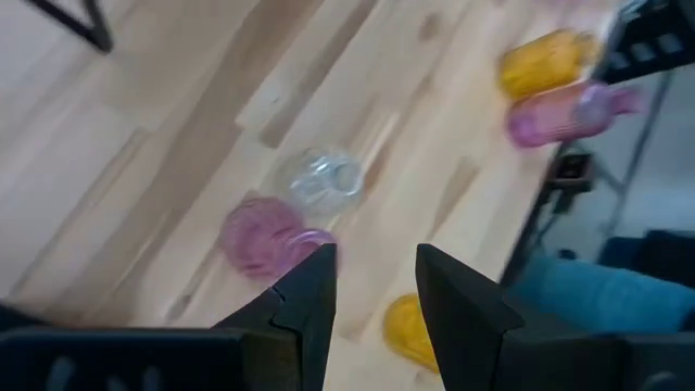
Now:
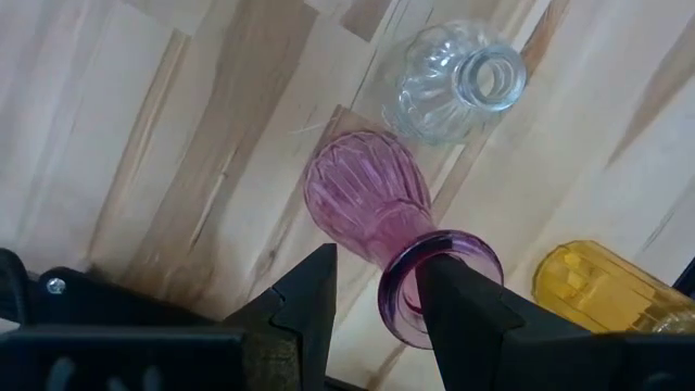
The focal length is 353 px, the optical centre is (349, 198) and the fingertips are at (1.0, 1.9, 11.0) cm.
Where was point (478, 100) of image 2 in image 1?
[338, 189]
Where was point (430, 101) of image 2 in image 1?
[312, 188]
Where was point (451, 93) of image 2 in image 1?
[324, 184]
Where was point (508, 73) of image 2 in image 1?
[354, 175]
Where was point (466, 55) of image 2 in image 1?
[332, 164]
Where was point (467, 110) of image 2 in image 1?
[333, 194]
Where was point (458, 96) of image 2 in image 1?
[328, 186]
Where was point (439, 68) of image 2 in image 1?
[317, 170]
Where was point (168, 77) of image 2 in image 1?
[125, 159]
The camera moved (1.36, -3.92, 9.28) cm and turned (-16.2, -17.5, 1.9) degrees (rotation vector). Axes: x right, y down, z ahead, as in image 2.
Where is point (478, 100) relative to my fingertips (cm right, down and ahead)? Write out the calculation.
Same point in image 1: (338, 189)
Lens distortion: small
With the camera's turn undone = (338, 189) rotated by (16.2, 17.5, -1.9) degrees = (449, 81)
Shift in x = 449 − 478 = -29 px
Pixels from centre = 449 − 349 = 100 px
Depth = (focal length × move right − pixels from centre × move ahead) / shift = (353 × 1.36 − 100 × 9.28) / (-29) = (480.08 − 928) / (-29) = -447.92 / (-29) = 15.4 cm
Right of the camera = (x − centre x) × depth / focal length = (478 − 349) × 15.4 / 353 = 5.6 cm
Down from the camera = (y − centre y) × depth / focal length = (100 − 198) × 15.4 / 353 = -4.3 cm
From the fingertips = (right, down, depth) − fingertips = (5.6, -4.3, 15.4) − (1.0, 1.9, 11.0) = (4.6, -6.2, 4.4) cm
Is that point where the fingertips would close? no
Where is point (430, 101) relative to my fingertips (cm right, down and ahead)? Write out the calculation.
Same point in image 1: (312, 188)
Lens distortion: small
With the camera's turn undone = (312, 188) rotated by (16.2, 17.5, -1.9) degrees = (420, 82)
Shift in y = 82 − 101 = -19 px
Pixels from centre = 82 − 198 = -116 px
Depth = (focal length × move down − pixels from centre × move ahead) / shift = (353 × (-3.92) − (-116) × 9.28) / (-19) = (-1383.76 − (-1076.48)) / (-19) = -307.28 / (-19) = 16.2 cm
Right of the camera = (x − centre x) × depth / focal length = (430 − 349) × 16.2 / 353 = 3.7 cm
Down from the camera = (y − centre y) × depth / focal length = (101 − 198) × 16.2 / 353 = -4.5 cm
From the fingertips = (right, down, depth) − fingertips = (3.7, -4.5, 16.2) − (1.0, 1.9, 11.0) = (2.7, -6.4, 5.2) cm
Is that point where the fingertips would close? no
